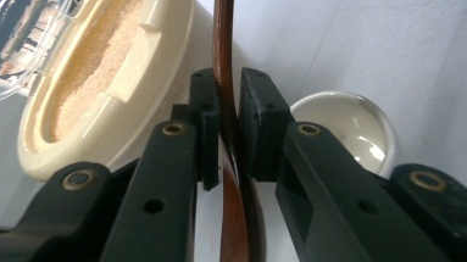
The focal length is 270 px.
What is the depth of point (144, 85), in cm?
13.9
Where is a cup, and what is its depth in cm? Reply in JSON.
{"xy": [346, 131], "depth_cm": 15.2}
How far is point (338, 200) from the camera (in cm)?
5.4
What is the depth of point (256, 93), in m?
0.092
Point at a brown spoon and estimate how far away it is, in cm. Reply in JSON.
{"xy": [226, 24], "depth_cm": 9.9}
